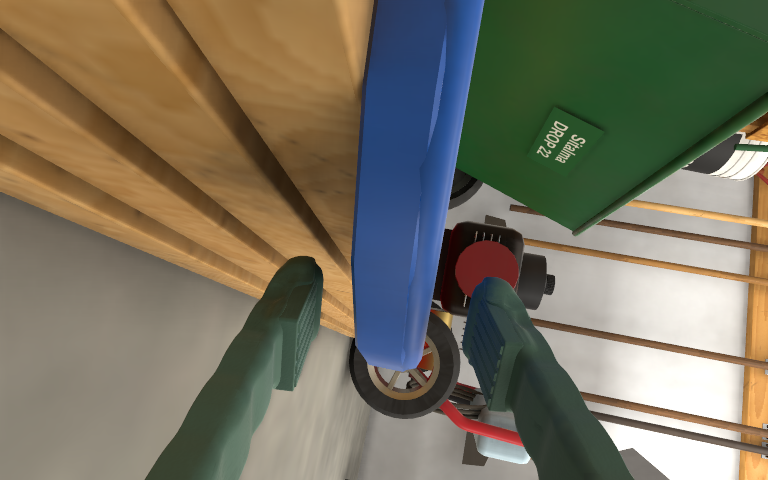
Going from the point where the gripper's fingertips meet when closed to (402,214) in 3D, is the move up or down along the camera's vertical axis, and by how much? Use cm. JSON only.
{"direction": "up", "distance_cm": 3.2}

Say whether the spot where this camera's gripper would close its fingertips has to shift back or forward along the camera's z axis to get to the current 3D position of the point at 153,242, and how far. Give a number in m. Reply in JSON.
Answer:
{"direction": "forward", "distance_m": 0.062}

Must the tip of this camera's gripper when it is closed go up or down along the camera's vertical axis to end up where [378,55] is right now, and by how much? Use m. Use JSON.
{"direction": "up", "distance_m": 0.067}

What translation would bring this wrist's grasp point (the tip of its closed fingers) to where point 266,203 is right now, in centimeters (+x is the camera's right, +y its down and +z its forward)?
(-5.1, -4.0, 1.3)

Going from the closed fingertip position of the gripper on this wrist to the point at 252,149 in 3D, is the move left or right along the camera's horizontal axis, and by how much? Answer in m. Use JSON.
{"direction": "left", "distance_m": 0.044}

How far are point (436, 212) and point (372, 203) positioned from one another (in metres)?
0.016

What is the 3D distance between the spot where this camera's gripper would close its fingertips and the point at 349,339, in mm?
968

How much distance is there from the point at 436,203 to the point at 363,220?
0.064 ft

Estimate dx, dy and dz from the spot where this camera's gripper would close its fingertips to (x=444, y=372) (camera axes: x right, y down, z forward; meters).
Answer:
(0.137, 0.283, 0.916)

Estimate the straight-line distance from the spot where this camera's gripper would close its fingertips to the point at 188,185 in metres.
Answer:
0.093

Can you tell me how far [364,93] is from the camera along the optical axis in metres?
0.108

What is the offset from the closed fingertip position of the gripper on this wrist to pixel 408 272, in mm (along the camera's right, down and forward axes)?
(3, -17, -47)

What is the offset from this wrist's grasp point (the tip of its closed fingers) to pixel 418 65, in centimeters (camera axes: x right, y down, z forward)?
(0.4, -6.4, -7.1)

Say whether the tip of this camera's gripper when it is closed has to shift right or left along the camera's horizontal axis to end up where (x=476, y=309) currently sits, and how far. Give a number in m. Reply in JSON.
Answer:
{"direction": "right", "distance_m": 0.029}

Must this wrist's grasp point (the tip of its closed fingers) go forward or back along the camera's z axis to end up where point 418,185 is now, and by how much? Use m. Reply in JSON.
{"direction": "back", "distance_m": 0.060}

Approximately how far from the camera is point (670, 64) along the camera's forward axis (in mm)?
444

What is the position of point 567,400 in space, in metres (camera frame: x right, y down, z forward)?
(0.046, 0.040, 0.118)

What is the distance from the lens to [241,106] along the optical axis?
127 mm

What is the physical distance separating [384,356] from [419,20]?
0.374 feet

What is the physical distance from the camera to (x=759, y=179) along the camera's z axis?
2.012 m
